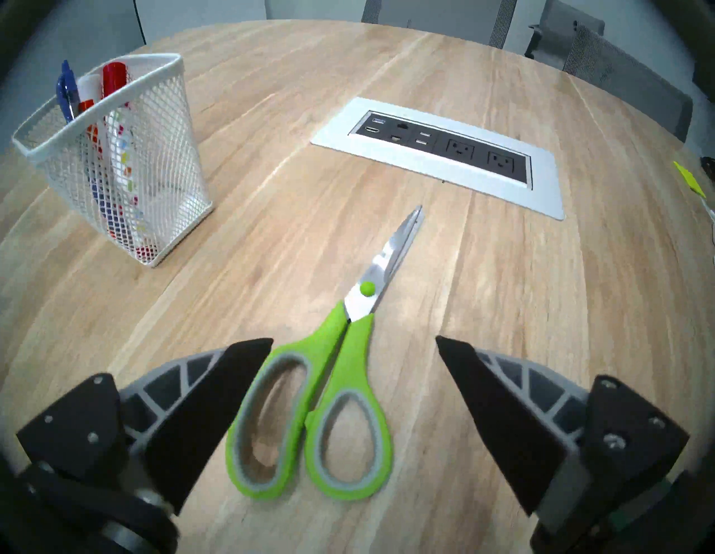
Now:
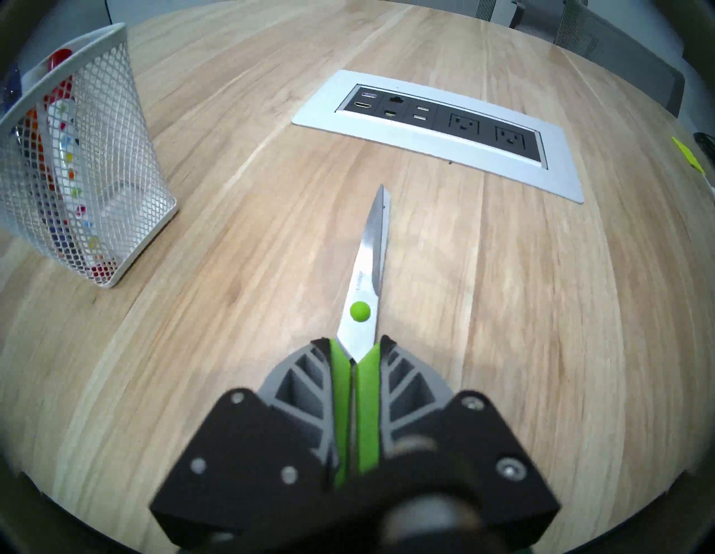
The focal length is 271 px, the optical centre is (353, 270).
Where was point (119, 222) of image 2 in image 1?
[168, 213]
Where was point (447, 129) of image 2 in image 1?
[444, 152]
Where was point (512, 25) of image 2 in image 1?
[528, 51]
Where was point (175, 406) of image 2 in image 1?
hidden
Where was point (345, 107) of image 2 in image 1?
[357, 131]
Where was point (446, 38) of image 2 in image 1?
[456, 68]
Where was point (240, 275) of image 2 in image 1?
[262, 262]
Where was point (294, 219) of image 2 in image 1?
[308, 222]
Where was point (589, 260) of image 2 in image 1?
[561, 269]
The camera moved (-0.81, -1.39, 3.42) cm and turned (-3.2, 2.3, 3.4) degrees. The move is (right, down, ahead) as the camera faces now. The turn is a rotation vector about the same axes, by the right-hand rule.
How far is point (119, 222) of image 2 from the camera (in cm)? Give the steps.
In image 1: (168, 213)
Lens distortion: too large to triangulate
Depth by eye ≈ 12.3 cm
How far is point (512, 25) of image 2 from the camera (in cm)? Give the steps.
In image 1: (528, 51)
Lens distortion: too large to triangulate
Depth by eye ≈ 136.1 cm
